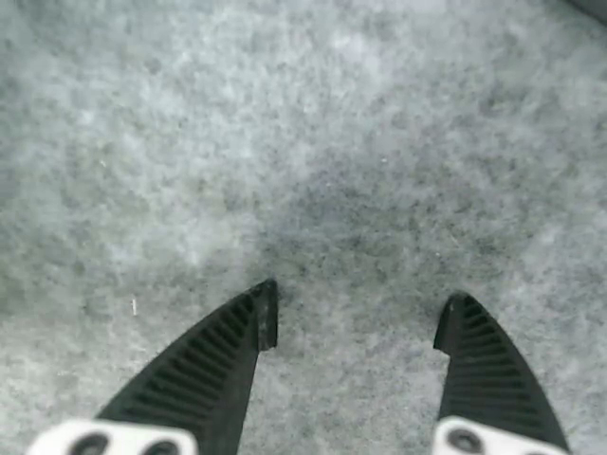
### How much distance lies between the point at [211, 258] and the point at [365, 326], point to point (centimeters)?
4.8 centimeters

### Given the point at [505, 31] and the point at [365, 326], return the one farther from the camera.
The point at [365, 326]

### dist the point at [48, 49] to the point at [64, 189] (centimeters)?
3.3 centimeters

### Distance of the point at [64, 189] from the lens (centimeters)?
10.8 centimeters

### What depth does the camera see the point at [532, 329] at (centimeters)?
12.6 centimeters

